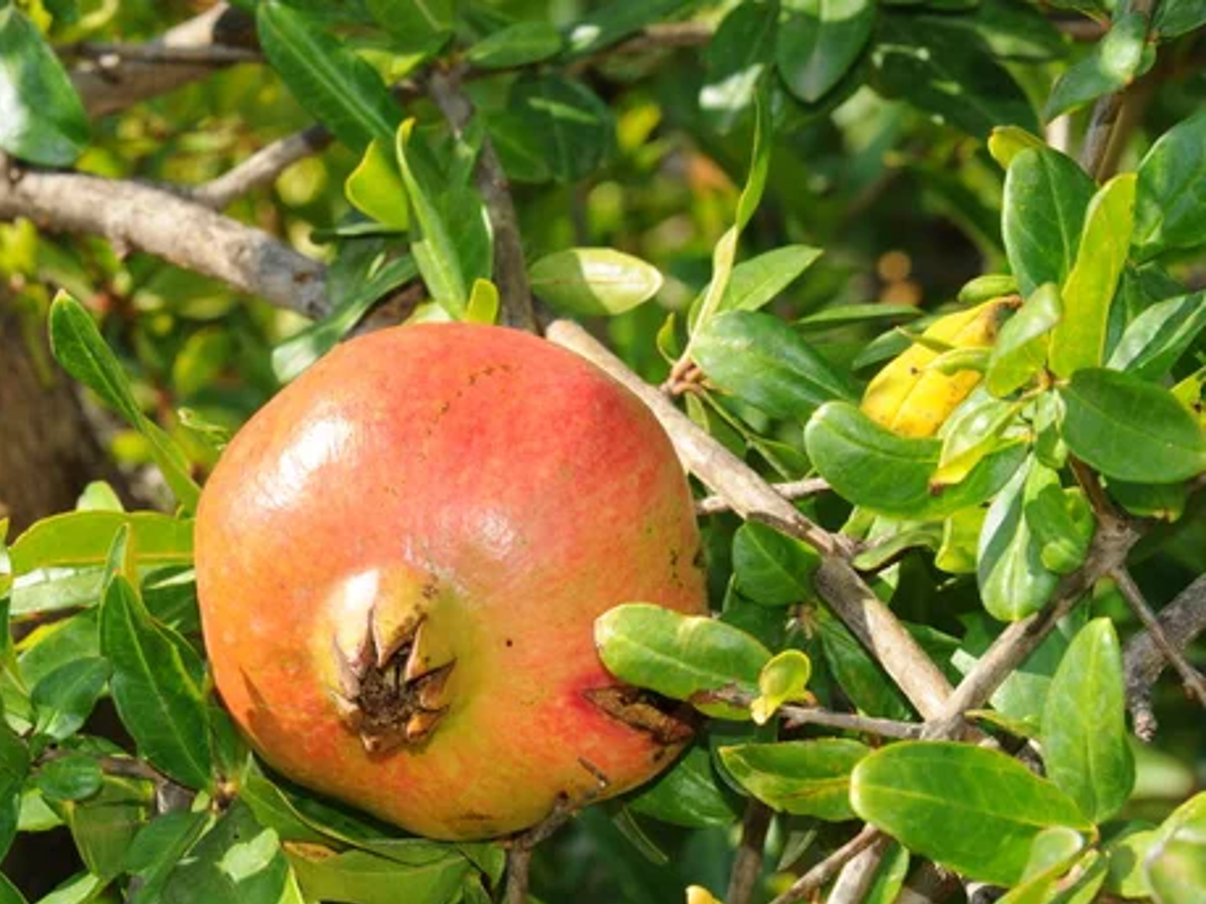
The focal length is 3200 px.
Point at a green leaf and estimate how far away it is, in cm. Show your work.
Pixel: (960, 805)
Opposite edges: (852, 779), (1089, 829)
Size in pixels = sqrt((1089 - 852)^2 + (829 - 779)^2) = 242 px
Actual size ≈ 4.0 cm
Distance = focal length * actual size / size in pixels = 3200 * 4.0 / 242 = 52.9 cm
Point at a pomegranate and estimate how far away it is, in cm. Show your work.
Pixel: (442, 576)
Opposite edges: (442, 324), (453, 839)
Size in pixels = sqrt((453 - 442)^2 + (839 - 324)^2) = 515 px
Actual size ≈ 9.4 cm
Distance = focal length * actual size / size in pixels = 3200 * 9.4 / 515 = 58.4 cm
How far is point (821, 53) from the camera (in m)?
0.778
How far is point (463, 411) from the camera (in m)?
0.587
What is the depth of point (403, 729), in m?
0.577
